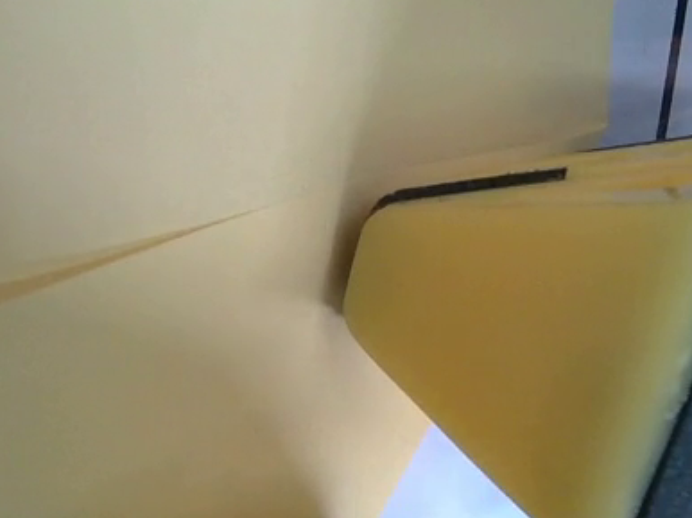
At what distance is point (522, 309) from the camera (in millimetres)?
66

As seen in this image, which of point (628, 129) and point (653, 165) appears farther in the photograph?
point (628, 129)

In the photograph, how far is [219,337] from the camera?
0.07 metres

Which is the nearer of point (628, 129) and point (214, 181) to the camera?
point (214, 181)

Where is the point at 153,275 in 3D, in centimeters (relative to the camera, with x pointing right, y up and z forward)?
(-1.9, -0.2, 6.9)

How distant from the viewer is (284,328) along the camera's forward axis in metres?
0.08

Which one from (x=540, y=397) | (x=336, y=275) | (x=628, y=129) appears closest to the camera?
(x=540, y=397)

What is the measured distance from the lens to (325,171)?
81 millimetres

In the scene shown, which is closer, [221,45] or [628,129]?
[221,45]

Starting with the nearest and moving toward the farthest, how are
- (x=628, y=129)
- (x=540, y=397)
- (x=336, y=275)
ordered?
1. (x=540, y=397)
2. (x=336, y=275)
3. (x=628, y=129)

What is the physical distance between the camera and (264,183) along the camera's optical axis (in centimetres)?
7.6

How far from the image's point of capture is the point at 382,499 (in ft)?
0.32

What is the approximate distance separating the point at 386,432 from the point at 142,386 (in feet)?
0.13

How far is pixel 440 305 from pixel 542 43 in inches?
1.99

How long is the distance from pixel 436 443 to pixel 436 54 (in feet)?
0.18

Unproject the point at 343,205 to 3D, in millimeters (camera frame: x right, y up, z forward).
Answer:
(0, 6, 84)

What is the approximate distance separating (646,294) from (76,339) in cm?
5.0

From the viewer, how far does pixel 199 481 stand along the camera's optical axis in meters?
0.08

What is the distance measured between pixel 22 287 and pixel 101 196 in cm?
1.1

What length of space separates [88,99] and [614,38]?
0.09 m

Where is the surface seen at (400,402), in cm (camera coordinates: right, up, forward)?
(0.8, -2.0, 9.7)

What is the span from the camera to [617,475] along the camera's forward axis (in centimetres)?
6.0

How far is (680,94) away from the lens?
0.446 ft
